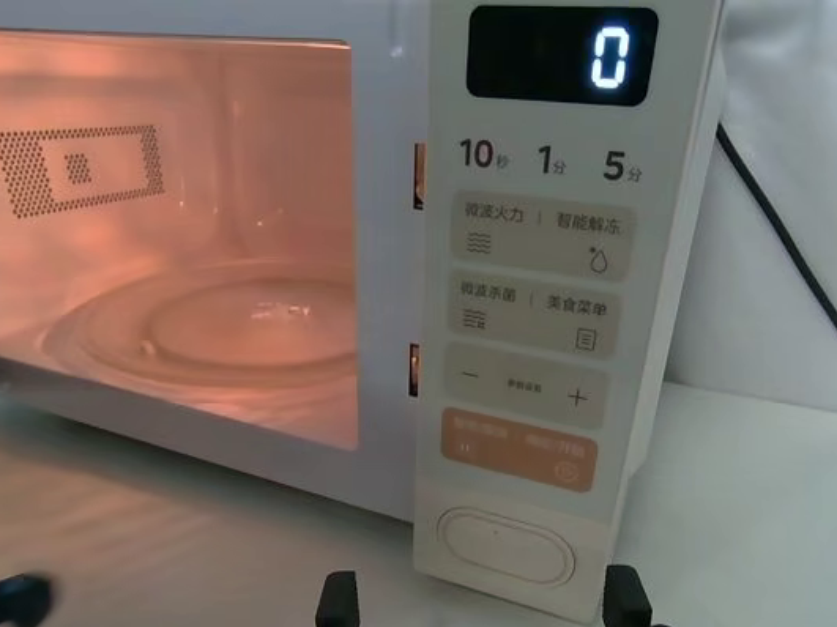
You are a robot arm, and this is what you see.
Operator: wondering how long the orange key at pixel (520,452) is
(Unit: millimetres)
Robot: ~58 mm
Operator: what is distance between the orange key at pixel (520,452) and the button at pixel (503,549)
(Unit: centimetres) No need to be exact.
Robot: ~5 cm
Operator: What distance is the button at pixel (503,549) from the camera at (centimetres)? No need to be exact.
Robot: ~25 cm
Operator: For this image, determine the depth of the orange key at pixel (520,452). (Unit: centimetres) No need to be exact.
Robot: ~23 cm
